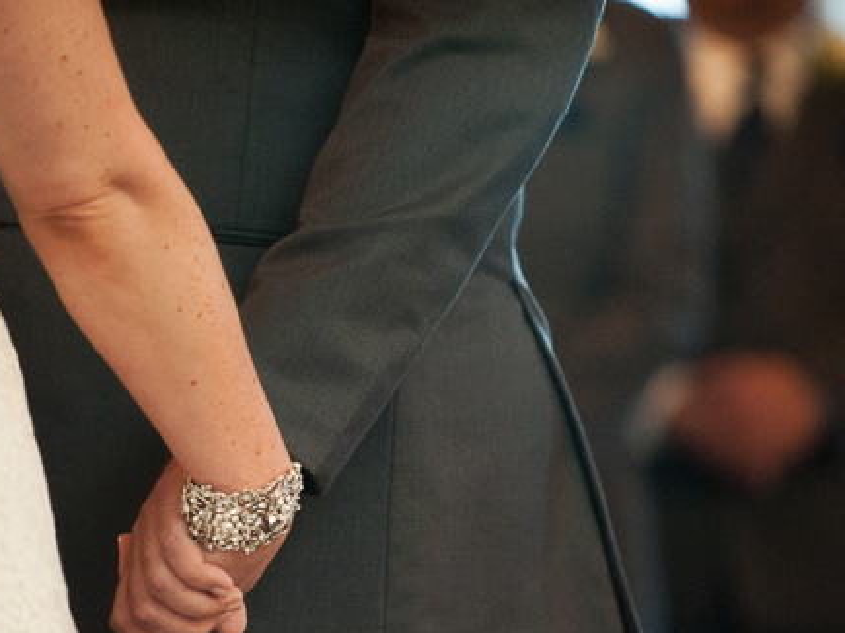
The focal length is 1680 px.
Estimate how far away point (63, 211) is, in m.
0.856
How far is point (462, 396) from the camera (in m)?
1.091
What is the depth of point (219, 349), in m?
0.896
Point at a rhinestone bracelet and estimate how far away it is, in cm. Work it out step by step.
Pixel: (242, 513)
Edge pixels: (189, 522), (298, 501)
Span in pixels = sqrt((298 - 189)^2 + (522 - 501)^2) = 111 px
Physical span: about 6.3 cm
Distance from the camera = focal length * physical span / span in pixels = 1680 * 6.3 / 111 = 95.4 cm
